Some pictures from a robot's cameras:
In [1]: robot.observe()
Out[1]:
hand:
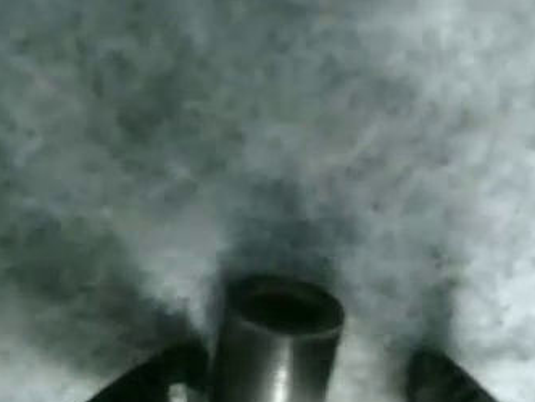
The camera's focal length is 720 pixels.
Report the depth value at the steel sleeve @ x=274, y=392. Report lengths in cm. 10 cm
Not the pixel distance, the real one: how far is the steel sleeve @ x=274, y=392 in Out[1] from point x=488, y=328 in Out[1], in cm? 3 cm
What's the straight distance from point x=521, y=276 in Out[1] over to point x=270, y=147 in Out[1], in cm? 4 cm
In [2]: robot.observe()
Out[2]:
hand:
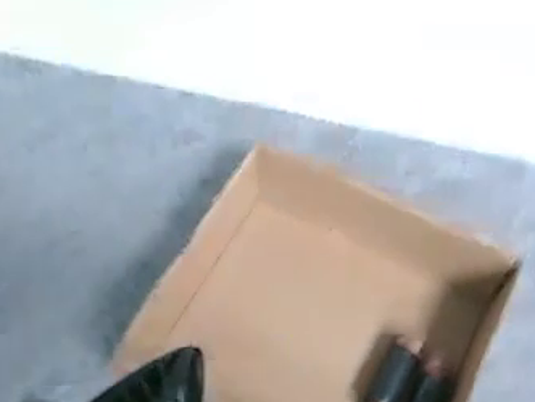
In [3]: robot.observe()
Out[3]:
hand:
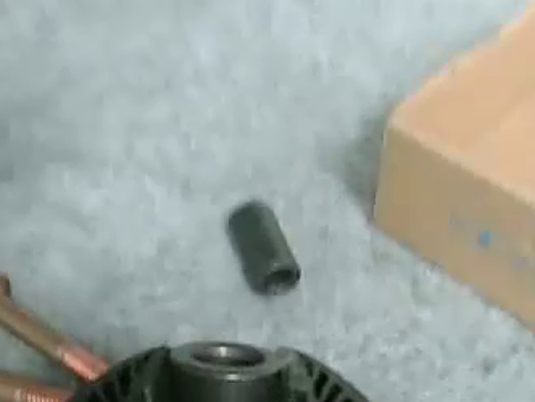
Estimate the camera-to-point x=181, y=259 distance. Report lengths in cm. 27 cm
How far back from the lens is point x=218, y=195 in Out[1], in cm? 10 cm
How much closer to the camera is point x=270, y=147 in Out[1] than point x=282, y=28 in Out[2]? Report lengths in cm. 34 cm
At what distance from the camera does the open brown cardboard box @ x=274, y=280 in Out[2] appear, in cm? 41 cm
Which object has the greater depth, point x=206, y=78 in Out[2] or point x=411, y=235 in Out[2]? point x=206, y=78 in Out[2]
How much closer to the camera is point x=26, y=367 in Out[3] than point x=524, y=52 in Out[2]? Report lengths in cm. 18 cm
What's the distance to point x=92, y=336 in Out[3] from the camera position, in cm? 25 cm
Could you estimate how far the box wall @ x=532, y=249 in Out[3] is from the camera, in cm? 23 cm
